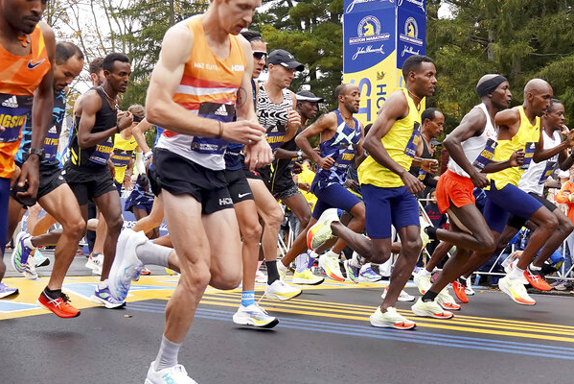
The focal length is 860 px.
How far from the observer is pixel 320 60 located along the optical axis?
102 feet

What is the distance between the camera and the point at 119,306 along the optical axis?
7449mm

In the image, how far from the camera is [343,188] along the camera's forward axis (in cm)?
909

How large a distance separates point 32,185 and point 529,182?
6509mm

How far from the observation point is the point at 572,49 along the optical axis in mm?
26456

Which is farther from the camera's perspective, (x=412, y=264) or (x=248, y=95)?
(x=412, y=264)

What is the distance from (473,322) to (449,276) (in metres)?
0.45

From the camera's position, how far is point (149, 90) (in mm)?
4165

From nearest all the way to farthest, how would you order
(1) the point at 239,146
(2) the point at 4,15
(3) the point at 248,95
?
(2) the point at 4,15, (3) the point at 248,95, (1) the point at 239,146

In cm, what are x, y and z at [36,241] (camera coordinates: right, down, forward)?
(-246, 48, 880)

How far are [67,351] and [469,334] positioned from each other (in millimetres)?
3056

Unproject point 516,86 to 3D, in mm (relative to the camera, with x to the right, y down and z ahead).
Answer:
(6860, -3124, 25222)

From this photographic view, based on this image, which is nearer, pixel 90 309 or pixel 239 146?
pixel 239 146

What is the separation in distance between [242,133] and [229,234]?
60 cm

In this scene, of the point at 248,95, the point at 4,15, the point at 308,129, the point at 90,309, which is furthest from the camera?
the point at 308,129

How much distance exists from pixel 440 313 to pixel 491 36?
800 inches

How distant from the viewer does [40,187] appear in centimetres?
666

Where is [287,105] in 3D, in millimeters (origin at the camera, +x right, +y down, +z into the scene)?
(10, -826, 8211)

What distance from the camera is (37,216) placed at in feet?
34.6

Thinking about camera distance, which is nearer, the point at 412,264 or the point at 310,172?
the point at 412,264

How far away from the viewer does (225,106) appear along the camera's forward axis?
14.4ft

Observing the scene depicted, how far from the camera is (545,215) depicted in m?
7.77

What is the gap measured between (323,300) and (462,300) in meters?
1.49
